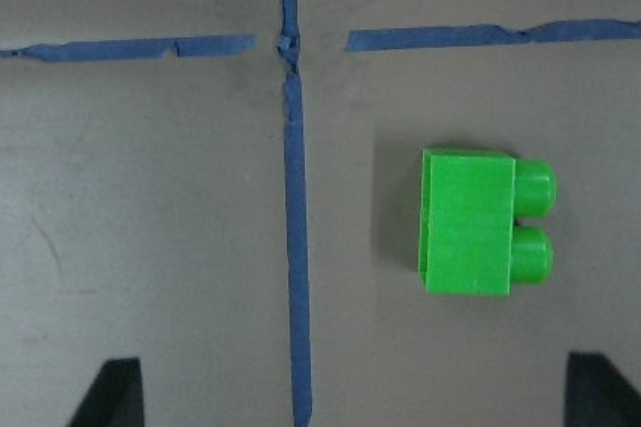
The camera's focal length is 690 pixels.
Operator check: the green block seen at (483, 224) left or right of TCP?
=> right
How far forward along the approach axis does the green block seen at (483, 224) sit relative to the gripper's fingertips?
=> 6.0 in
